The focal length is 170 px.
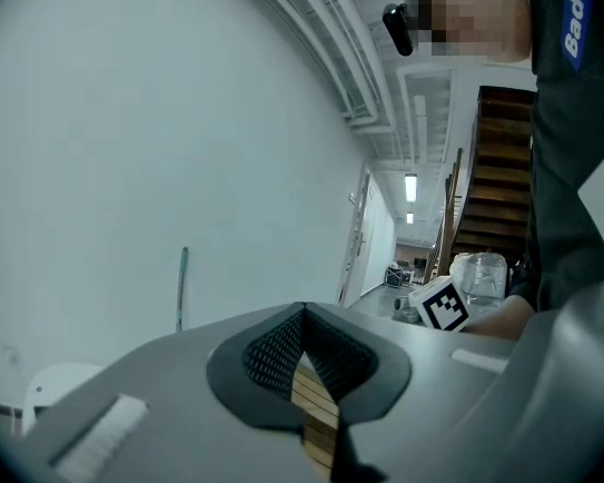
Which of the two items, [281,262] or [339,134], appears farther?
[339,134]

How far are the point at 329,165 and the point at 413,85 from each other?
3.851 ft

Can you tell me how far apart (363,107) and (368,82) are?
0.32 m

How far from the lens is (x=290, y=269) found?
120.3cm

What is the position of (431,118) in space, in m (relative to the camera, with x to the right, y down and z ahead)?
(1.459, -1.327, 1.291)

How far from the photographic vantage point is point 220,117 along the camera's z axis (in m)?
0.59

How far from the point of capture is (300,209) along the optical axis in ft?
3.85

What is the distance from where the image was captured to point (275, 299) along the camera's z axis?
112.4 cm

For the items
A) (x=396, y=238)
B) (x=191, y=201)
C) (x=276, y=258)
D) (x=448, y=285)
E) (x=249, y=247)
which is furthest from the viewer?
(x=396, y=238)

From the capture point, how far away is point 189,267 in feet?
2.11

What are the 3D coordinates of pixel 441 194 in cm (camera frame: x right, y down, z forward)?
(267.1, -83.7, 258.6)

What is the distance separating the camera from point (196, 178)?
1.933ft

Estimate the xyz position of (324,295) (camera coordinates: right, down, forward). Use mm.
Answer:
(231, 568, 1729)

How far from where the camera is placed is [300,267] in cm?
130.3

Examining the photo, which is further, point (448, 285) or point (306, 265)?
point (306, 265)

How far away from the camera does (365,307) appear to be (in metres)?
2.54

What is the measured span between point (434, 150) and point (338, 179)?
1628mm

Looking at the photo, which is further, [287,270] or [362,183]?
[362,183]

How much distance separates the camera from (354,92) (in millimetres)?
1272

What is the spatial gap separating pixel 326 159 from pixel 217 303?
1.31 meters

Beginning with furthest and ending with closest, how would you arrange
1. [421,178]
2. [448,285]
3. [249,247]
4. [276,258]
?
[421,178] → [276,258] → [249,247] → [448,285]

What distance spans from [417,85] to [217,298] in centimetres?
230.5

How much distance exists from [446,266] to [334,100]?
8.596ft
